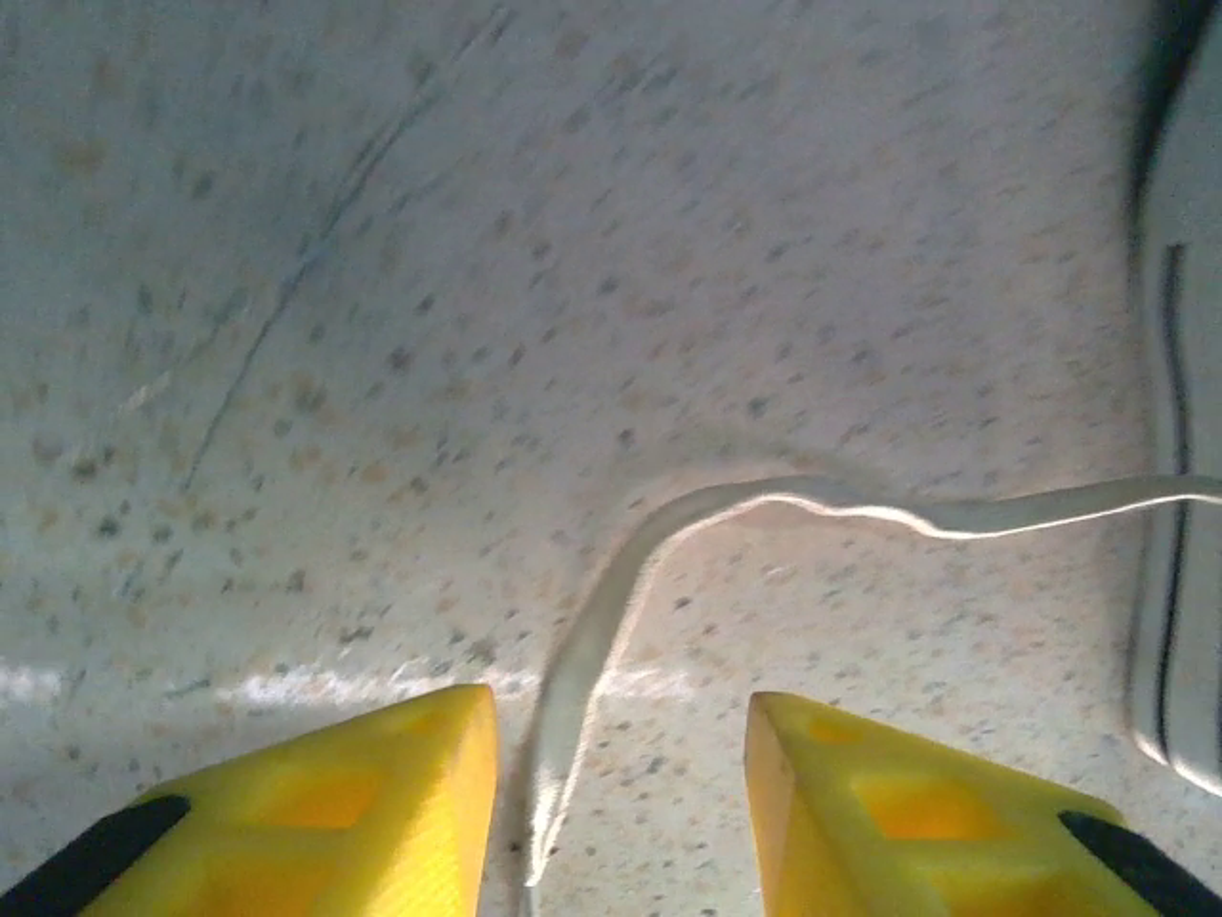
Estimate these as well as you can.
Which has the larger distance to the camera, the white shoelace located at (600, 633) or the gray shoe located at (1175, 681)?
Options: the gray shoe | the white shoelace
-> the gray shoe
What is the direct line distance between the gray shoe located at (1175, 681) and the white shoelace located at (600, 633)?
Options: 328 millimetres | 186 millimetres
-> 186 millimetres
